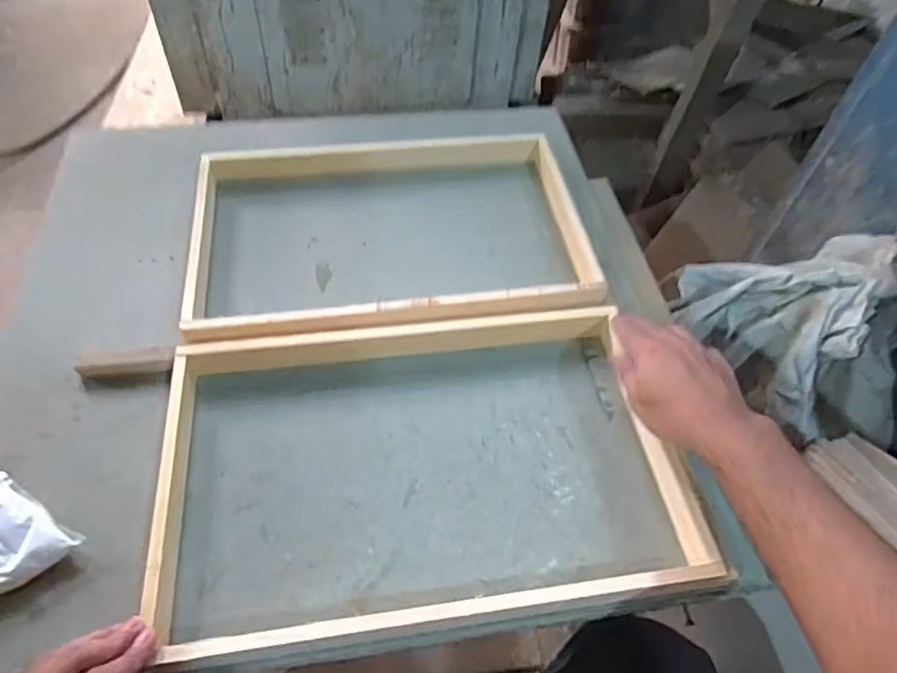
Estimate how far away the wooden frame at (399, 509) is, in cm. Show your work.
Edge pixels: (141, 599), (718, 545)
True size ~ 45.5 cm
Size in the image = sqrt((718 - 141)**2 + (599 - 545)**2) = 580 px
Focal length ~ 610 px
Distance = focal length * true size / size in the image = 610 * 45.5 / 580 = 47.9 cm
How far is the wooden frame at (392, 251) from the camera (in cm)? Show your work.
Edge pixels: (185, 272), (588, 235)
True size ~ 42.1 cm
Size in the image = sqrt((588 - 185)**2 + (272 - 235)**2) = 405 px
Distance = focal length * true size / size in the image = 610 * 42.1 / 405 = 63.4 cm
